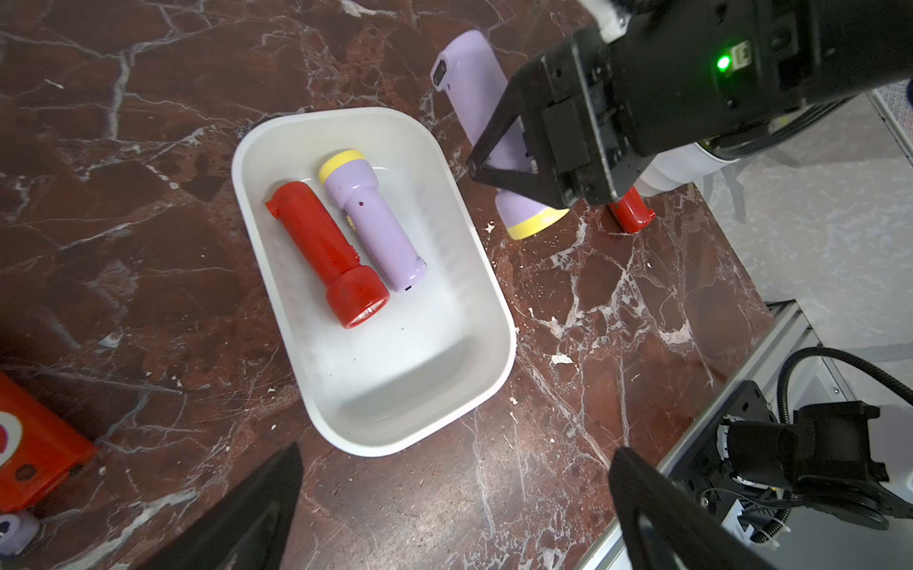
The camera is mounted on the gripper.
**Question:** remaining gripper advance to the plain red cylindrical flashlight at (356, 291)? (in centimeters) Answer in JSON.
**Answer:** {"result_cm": 15.8}

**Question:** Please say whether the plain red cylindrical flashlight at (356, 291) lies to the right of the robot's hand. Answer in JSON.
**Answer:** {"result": false}

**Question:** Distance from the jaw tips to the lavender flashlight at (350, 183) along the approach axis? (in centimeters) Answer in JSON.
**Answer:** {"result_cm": 21.8}

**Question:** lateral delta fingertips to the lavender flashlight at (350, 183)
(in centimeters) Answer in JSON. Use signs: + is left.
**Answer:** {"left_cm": 8.9}

